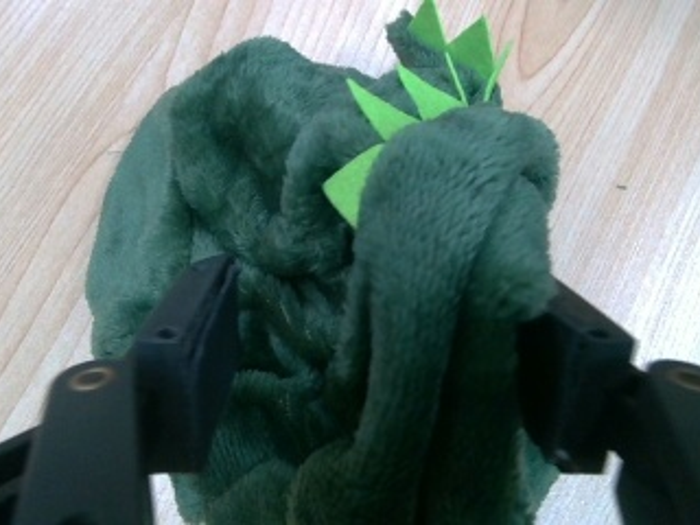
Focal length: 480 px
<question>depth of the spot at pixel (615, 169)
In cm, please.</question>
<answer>18.5</answer>
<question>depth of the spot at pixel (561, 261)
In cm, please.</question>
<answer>17.7</answer>
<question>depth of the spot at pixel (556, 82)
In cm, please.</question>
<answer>18.9</answer>
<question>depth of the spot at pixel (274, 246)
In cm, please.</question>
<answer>10.2</answer>
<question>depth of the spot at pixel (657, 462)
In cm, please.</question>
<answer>6.1</answer>
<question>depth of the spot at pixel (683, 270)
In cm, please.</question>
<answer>18.1</answer>
